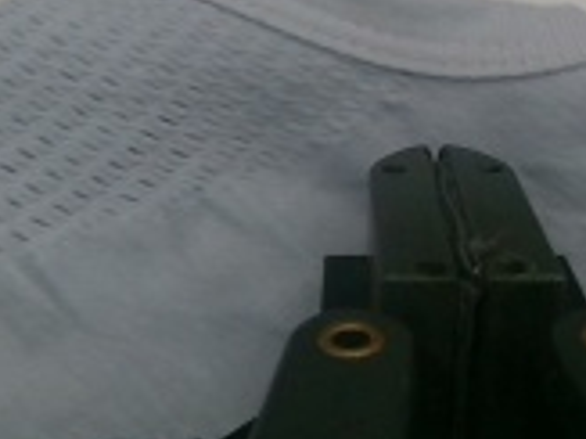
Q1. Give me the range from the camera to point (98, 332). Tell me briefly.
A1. I'd estimate 10.0cm.

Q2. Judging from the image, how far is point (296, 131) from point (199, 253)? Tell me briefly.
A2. I'd say 2.4cm.

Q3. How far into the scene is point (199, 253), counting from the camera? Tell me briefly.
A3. The camera is 10.7cm from point (199, 253).

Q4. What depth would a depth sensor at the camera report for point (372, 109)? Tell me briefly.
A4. 11.6cm from the camera.

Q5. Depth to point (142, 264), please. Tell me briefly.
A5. Roughly 10.5cm from the viewpoint.

